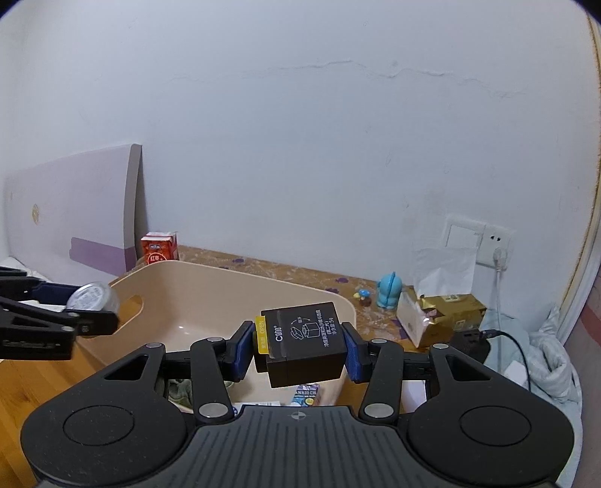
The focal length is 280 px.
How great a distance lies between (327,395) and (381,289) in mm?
259

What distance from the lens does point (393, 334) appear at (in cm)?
43.9

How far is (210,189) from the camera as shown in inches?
25.12

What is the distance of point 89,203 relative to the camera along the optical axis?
2.248ft

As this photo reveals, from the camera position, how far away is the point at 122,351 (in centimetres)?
31.2

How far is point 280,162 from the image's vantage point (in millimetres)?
564

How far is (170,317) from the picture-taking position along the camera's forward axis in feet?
1.33

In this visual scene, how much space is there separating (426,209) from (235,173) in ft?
1.38

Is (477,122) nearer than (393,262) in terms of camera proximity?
Yes

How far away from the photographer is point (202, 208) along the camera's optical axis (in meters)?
0.66

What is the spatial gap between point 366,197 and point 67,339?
535mm

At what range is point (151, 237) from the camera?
43.1cm

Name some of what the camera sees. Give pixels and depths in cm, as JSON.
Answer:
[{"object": "black rectangular box", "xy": [306, 343], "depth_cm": 11.4}]

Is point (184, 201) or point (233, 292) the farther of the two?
point (184, 201)

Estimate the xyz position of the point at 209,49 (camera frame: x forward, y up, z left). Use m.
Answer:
(0.491, 0.505, 0.212)

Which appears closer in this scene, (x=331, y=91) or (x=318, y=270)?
(x=331, y=91)

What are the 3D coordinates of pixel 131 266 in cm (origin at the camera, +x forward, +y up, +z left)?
(70.7, -0.9, 48.7)

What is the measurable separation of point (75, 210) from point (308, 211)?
0.80 metres
